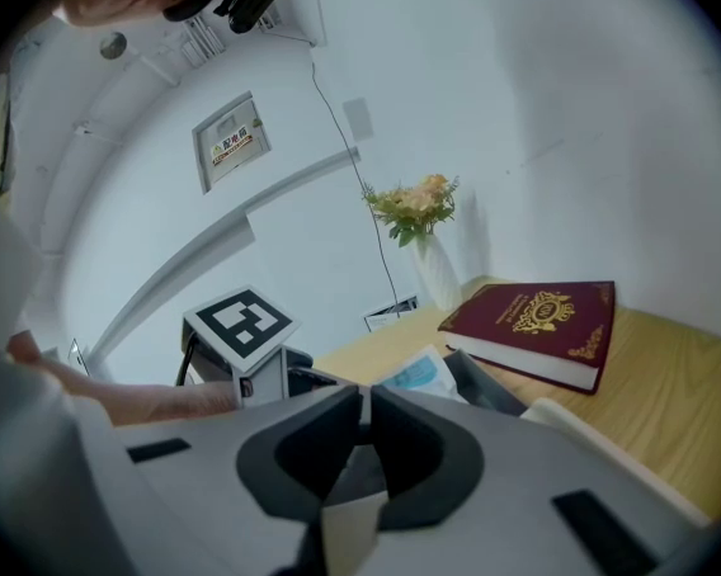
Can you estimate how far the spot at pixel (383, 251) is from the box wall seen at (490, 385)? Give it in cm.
~82.7 cm
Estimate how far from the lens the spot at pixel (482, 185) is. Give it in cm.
~34.7 cm
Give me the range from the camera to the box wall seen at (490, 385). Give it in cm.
~14.4 cm
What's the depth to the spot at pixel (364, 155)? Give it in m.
~0.849 m
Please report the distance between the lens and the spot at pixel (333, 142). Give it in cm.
~80.9 cm
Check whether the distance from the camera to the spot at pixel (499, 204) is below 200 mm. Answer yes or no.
no
